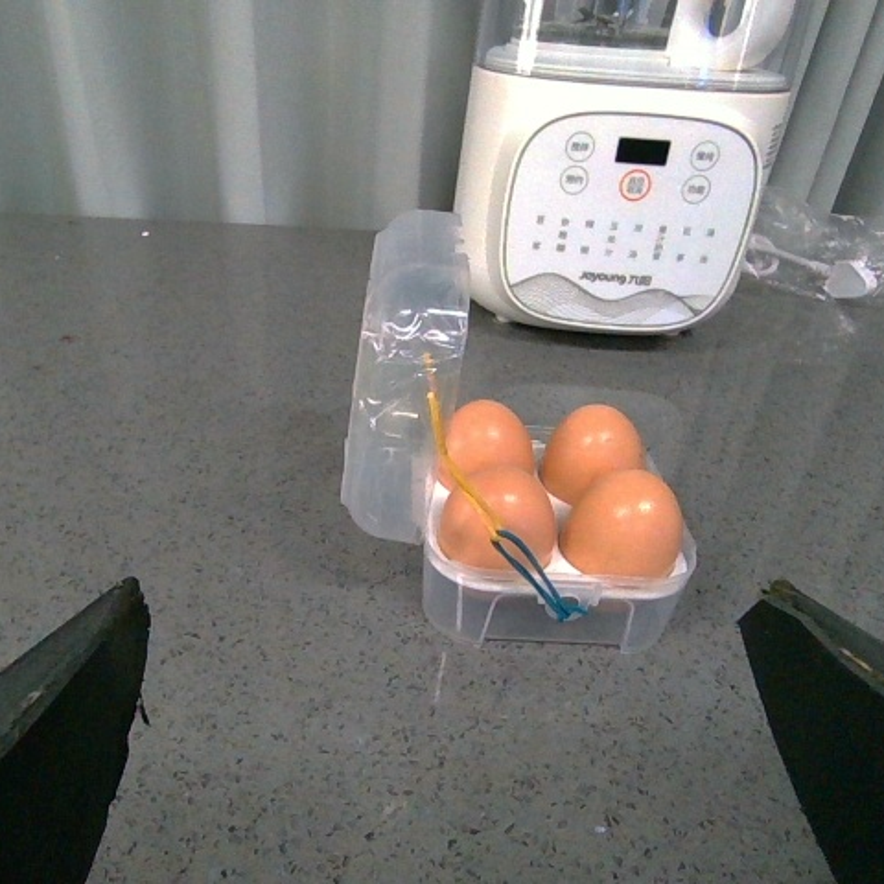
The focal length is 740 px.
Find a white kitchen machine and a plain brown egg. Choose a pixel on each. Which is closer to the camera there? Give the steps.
White kitchen machine: at (625, 129), depth ≈ 43.2 cm
Plain brown egg: at (514, 492), depth ≈ 26.6 cm
Compare the depths: 26.6 < 43.2
Closer to the camera: plain brown egg
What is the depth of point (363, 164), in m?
0.723
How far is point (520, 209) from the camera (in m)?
0.464
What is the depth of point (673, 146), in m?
0.436
